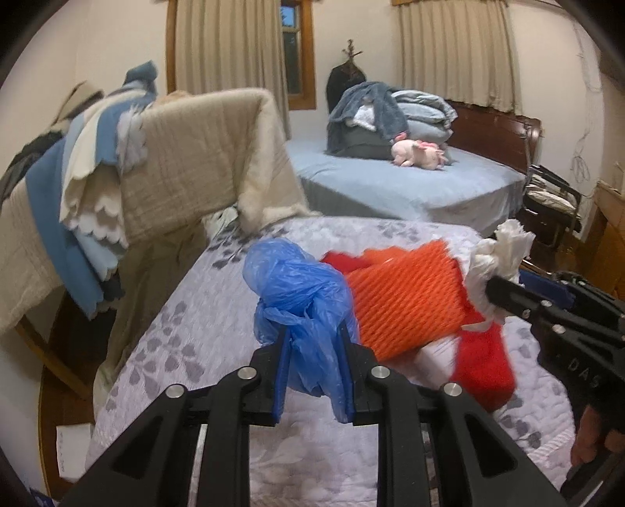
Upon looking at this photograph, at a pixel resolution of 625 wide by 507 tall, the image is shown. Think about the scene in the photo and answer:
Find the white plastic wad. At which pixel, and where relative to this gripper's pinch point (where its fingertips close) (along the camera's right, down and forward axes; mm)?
(496,257), offset (118, -40, -11)

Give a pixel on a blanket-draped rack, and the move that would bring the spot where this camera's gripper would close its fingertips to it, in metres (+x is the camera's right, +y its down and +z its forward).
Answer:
(188, 163), offset (-0.250, -0.242, 0.271)

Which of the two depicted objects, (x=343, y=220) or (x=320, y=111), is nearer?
(x=343, y=220)

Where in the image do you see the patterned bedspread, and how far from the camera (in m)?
(188, 339), 0.258 m

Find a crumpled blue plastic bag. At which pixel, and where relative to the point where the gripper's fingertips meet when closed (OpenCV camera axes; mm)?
(297,288), offset (-8, -23, -9)

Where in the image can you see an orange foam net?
(406, 296)

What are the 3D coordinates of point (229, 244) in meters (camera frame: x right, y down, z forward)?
(-0.159, -0.042, 0.440)

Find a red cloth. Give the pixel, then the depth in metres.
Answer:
(484, 366), 0.170 metres

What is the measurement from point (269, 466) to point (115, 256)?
1.339 feet

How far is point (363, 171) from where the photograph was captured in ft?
3.29

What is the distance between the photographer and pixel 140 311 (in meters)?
1.00

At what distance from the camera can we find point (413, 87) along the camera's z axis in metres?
2.03

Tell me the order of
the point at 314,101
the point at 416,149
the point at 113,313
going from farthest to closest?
the point at 314,101
the point at 416,149
the point at 113,313

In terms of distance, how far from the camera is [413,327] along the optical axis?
0.688 feet

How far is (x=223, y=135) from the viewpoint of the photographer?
0.42 m

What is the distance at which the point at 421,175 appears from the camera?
966mm

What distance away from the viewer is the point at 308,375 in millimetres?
100

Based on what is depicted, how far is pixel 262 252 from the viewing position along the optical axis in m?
0.14

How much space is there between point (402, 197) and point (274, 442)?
2.411 feet

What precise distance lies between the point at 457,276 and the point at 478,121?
8.273 feet

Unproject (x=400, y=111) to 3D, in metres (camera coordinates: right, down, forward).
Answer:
(0.538, -0.947, 1.165)

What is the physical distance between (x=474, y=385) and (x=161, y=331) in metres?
0.36

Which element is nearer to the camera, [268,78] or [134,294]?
[134,294]
